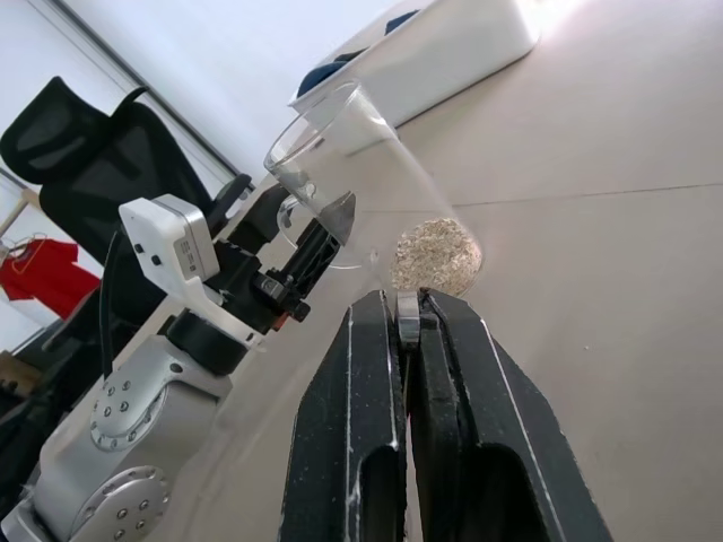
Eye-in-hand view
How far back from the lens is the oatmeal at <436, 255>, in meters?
0.233 metres
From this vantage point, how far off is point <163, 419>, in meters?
0.222 metres
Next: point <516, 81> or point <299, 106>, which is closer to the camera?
point <516, 81>
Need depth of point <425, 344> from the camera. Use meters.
0.074 metres
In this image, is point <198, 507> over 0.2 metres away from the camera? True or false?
true
